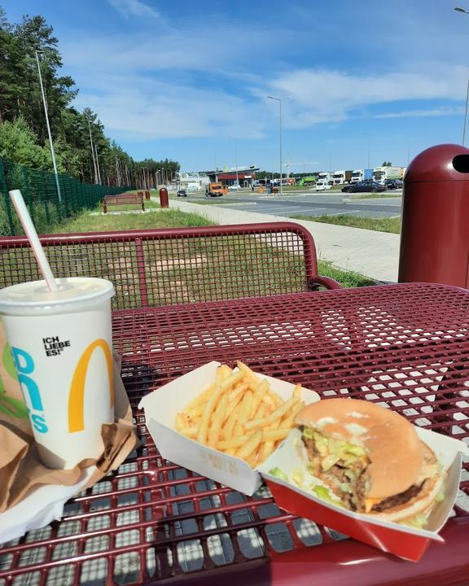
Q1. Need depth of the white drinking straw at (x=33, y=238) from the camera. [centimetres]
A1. I'd estimate 41.9 centimetres.

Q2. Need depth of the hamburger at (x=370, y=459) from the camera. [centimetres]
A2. I'd estimate 40.2 centimetres.

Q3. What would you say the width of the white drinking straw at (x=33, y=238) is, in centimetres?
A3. 0.6 centimetres

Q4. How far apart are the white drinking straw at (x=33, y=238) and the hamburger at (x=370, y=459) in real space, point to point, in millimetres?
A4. The distance is about 278 millimetres.

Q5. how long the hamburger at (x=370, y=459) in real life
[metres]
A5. Probably 0.109 metres.

